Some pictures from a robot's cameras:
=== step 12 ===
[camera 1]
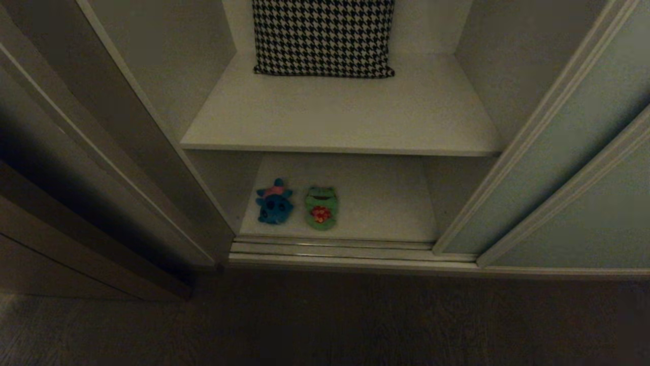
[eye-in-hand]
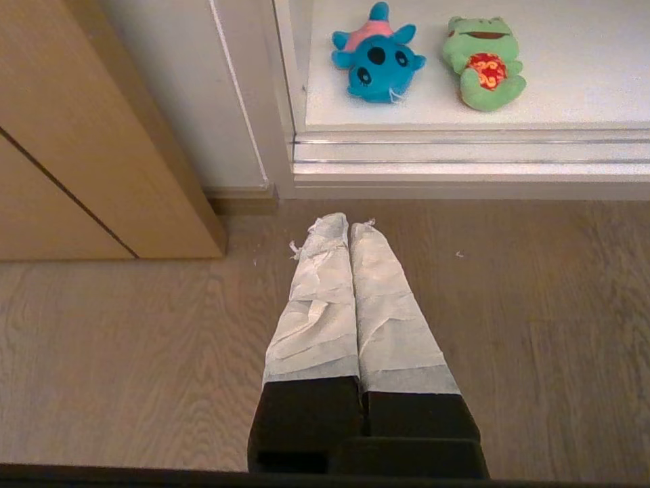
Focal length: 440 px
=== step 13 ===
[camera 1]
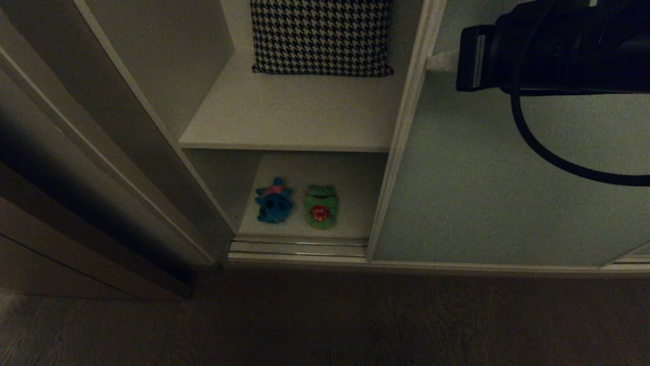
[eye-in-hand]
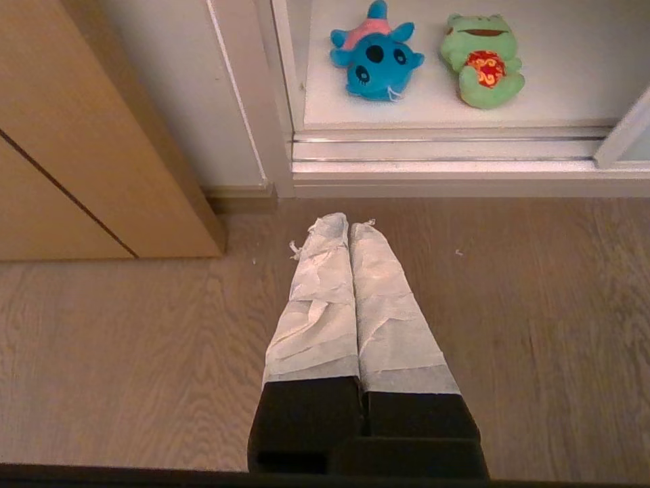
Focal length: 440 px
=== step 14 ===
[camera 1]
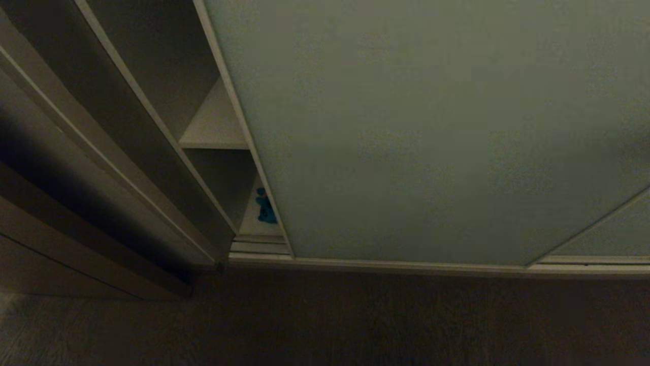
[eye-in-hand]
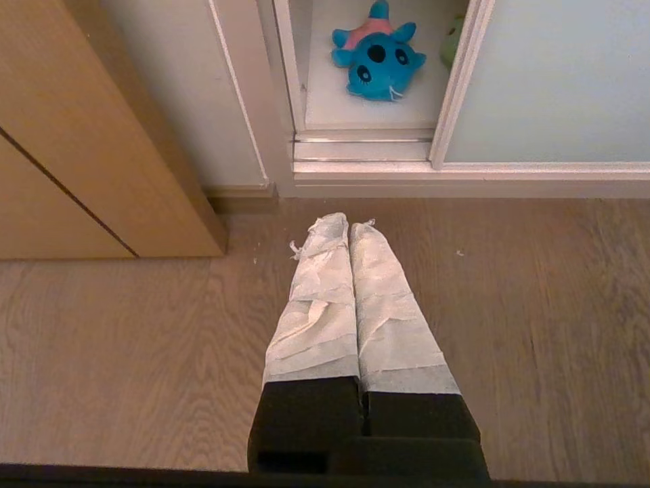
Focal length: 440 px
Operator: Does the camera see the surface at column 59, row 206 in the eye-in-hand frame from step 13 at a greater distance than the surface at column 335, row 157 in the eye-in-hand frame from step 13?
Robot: No
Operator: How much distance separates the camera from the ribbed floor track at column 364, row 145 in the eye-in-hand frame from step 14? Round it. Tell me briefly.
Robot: About 82 centimeters from the camera.
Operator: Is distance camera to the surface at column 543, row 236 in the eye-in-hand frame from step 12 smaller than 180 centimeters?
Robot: Yes
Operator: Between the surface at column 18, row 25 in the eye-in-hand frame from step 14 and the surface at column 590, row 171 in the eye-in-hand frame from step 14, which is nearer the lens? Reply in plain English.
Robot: the surface at column 18, row 25 in the eye-in-hand frame from step 14
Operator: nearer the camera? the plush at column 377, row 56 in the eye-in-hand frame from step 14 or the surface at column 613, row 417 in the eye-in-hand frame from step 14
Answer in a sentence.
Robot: The surface at column 613, row 417 in the eye-in-hand frame from step 14 is nearer the lens.
